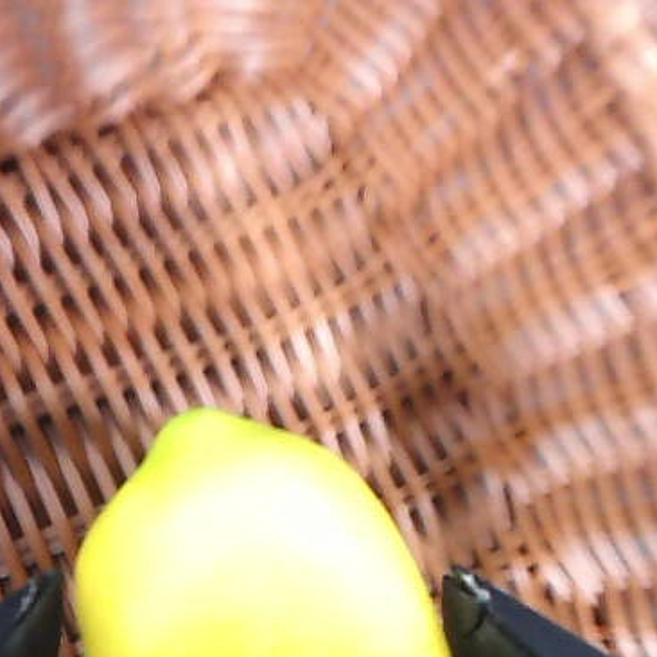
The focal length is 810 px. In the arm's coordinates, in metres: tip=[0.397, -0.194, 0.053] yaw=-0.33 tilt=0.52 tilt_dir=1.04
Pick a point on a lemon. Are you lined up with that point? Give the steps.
Lemon: pixel (270, 656)
Spot straight below the gripper: (255, 596)
Offset right in the image ≈ -0.001 m
Offset up in the image ≈ -0.006 m
Image right, in the arm's axes = (cos(yaw), sin(yaw)) = (cos(-0.33), sin(-0.33)) = (0.946, -0.324)
Image up, in the arm's axes = (-sin(yaw), cos(yaw)) = (0.324, 0.946)
Move = offset right × image right + offset up × image up = -0.001 × (0.946, -0.324) + (-0.006) × (0.324, 0.946) = (-0.003, -0.005) m
Target = tip + move = (0.397, -0.194) + (-0.003, -0.005) = (0.394, -0.199) m
Distance to move = √((-0.003)² + (-0.005)²) = 0.006 m
Lined up (within 0.02 m)? 0.006 < 0.02, so yes
